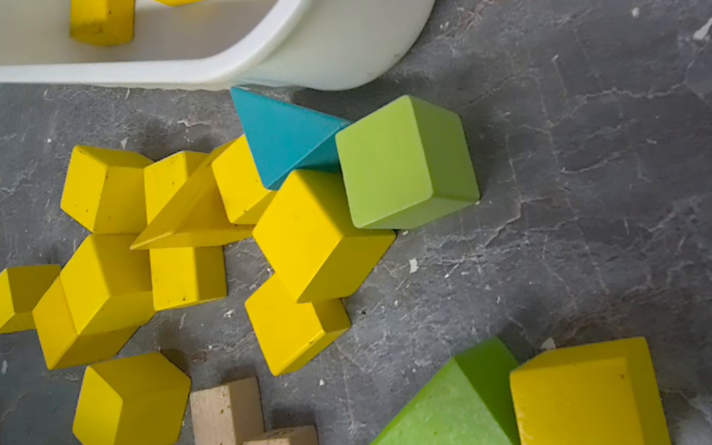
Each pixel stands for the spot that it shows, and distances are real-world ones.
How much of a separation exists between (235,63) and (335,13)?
0.093 feet

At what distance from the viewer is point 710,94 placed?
0.124 m

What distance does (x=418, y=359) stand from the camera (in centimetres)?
18.4

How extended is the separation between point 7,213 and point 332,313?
277 mm

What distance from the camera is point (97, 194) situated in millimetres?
255

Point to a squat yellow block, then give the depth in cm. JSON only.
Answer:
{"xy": [588, 425], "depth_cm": 11.8}

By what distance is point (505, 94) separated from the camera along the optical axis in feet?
0.535

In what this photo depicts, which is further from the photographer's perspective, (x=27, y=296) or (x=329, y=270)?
(x=27, y=296)

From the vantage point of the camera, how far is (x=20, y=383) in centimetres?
36.2

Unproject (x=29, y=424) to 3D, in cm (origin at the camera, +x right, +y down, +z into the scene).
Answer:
(-17.9, 10.6, 35.4)

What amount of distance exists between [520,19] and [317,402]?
0.492ft

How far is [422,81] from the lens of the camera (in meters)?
0.184

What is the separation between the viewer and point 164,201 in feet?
0.822

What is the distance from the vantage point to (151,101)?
288 mm

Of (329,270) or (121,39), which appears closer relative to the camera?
(329,270)

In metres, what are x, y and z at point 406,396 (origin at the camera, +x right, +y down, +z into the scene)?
(0.019, 0.056, 0.187)

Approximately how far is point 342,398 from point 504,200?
0.094 meters

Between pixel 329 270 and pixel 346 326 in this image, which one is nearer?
pixel 329 270
